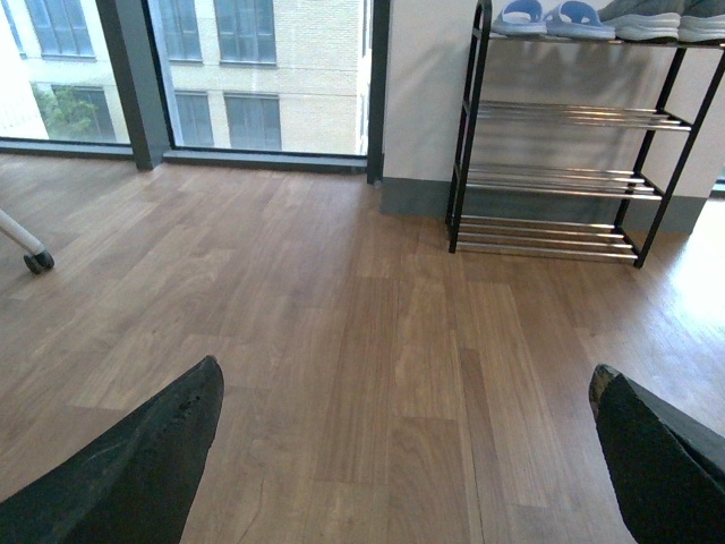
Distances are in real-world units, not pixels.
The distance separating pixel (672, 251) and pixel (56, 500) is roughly 146.0cm.
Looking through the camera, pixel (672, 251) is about 121.8cm away.
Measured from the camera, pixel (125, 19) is 153.7cm away.
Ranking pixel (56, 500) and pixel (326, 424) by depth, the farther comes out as pixel (326, 424).
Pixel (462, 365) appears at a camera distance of 81.6cm.
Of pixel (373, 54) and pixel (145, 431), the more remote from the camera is pixel (373, 54).
